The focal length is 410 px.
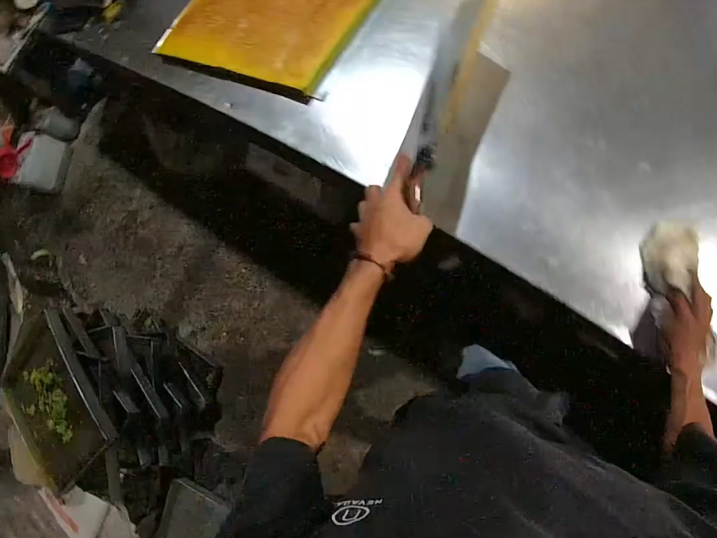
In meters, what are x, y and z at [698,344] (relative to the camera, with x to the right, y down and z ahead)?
(0.499, 0.112, 0.439)

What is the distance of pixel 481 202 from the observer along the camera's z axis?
0.588 meters

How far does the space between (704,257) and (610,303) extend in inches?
7.54

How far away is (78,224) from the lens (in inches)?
64.84

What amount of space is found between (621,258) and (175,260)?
1.479 m

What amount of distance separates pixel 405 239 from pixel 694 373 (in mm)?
460

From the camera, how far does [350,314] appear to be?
0.432 metres

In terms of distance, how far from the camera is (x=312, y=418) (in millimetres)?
384

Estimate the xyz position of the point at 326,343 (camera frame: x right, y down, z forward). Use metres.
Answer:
(-0.033, 0.075, 0.409)

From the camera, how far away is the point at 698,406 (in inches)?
14.69

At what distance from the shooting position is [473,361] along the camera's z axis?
74.2 cm

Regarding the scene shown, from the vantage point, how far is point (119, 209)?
1.609m

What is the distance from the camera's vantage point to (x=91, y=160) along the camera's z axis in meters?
1.689

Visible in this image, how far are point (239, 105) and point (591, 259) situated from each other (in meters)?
0.653

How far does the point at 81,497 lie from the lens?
1.177 m

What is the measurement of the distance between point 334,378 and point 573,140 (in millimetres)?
515

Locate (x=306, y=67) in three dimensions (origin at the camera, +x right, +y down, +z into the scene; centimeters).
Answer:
(-9.9, -35.3, 65.4)
